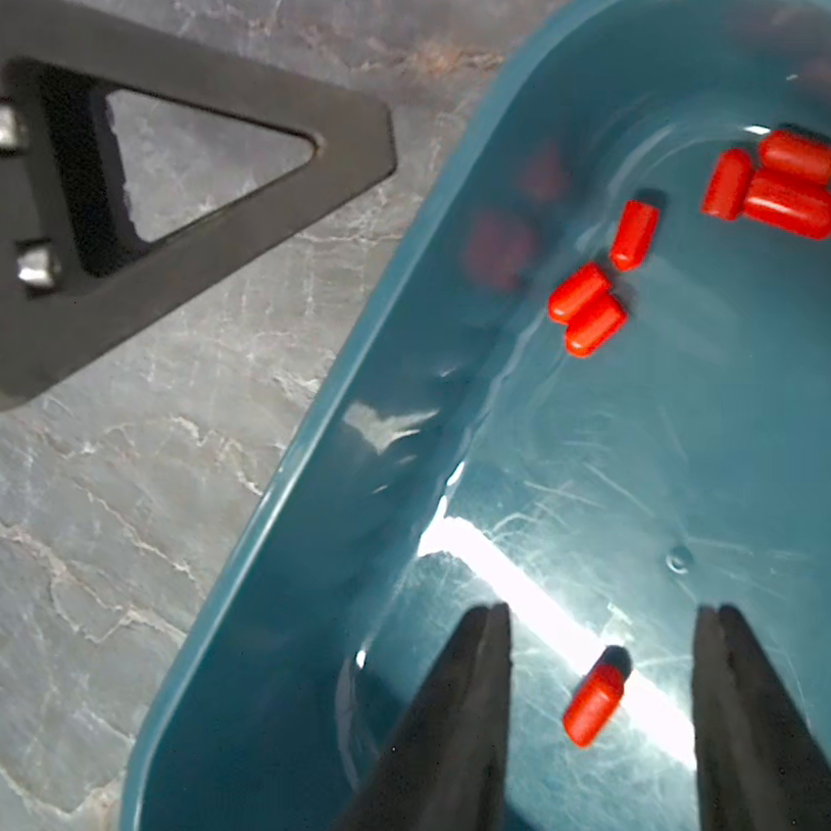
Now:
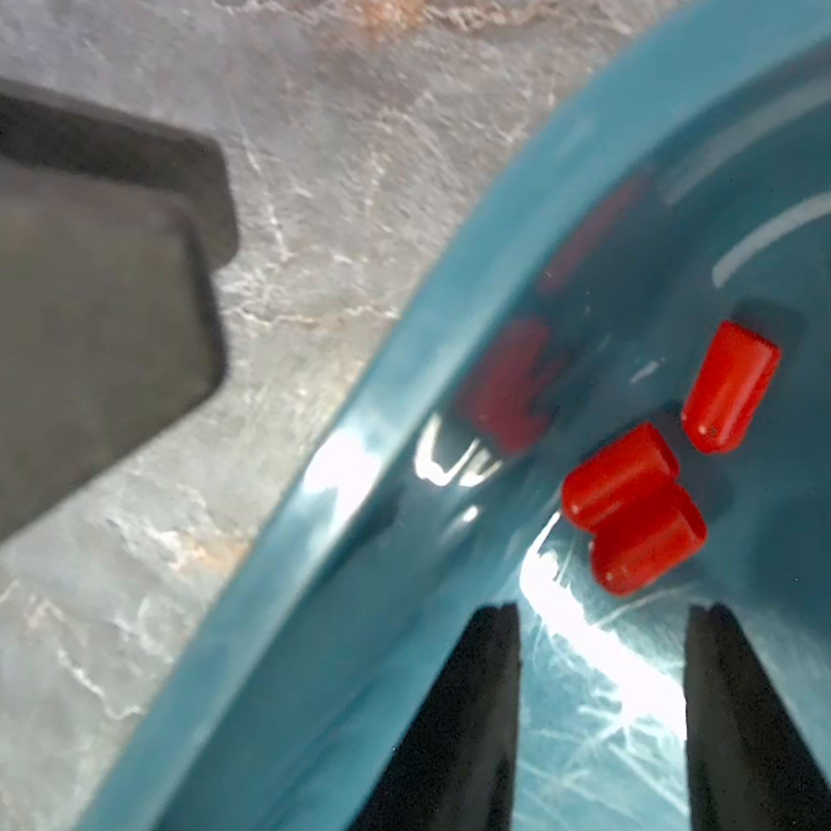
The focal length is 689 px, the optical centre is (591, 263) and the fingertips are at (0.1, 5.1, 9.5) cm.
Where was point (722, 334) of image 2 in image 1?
[628, 208]
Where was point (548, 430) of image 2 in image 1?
[533, 268]
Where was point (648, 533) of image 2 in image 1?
[590, 315]
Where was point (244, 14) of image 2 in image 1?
[361, 71]
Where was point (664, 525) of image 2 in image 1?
[598, 310]
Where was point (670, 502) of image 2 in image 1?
[607, 301]
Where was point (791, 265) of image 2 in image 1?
[663, 169]
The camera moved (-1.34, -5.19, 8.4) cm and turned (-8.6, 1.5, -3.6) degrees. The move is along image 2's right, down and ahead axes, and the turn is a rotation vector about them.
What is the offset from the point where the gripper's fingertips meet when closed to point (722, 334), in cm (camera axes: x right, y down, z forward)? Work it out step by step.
In image 1: (628, 208)
Lens distortion: small
Corrected for the turn = (628, 208) rotated by (8.6, -1.5, 3.6) degrees = (617, 104)
Shift in y = 104 − 334 = -230 px
Pixels from centre = 104 − 263 = -159 px
Depth = (focal length × move down − pixels from centre × move ahead) ÷ shift = (689 × (-5.19) − (-159) × 8.4) ÷ (-230) = (-3575.91 − (-1335.6)) ÷ (-230) = -2240.31 ÷ (-230) = 9.7 cm
Right of the camera = (x − centre x) × depth ÷ focal length = (722 − 591) × 9.7 ÷ 689 = 1.8 cm
Down from the camera = (y − centre y) × depth ÷ focal length = (334 − 263) × 9.7 ÷ 689 = 1.0 cm
From the fingertips = (right, down, depth) − fingertips = (1.8, 1.0, 9.7) − (0.1, 5.1, 9.5) = (1.7, -4.1, 0.2) cm
Is that point where the fingertips would close? no
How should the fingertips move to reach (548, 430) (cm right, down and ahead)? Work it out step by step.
In image 1: (533, 268)
Lens distortion: small
Corrected for the turn = (533, 268) rotated by (8.6, -1.5, 3.6) degrees = (517, 160)
Shift in y = 160 − 430 = -270 px
Pixels from centre = 160 − 263 = -103 px
Depth = (focal length × move down − pixels from centre × move ahead) ÷ shift = (689 × (-5.19) − (-103) × 8.4) ÷ (-270) = (-3575.91 − (-865.2)) ÷ (-270) = -2710.71 ÷ (-270) = 10.0 cm
Right of the camera = (x − centre x) × depth ÷ focal length = (548 − 591) × 10.0 ÷ 689 = -0.6 cm
Down from the camera = (y − centre y) × depth ÷ focal length = (430 − 263) × 10.0 ÷ 689 = 2.4 cm
From the fingertips = (right, down, depth) − fingertips = (-0.6, 2.4, 10.0) − (0.1, 5.1, 9.5) = (-0.7, -2.7, 0.5) cm
Is that point where the fingertips would close? no
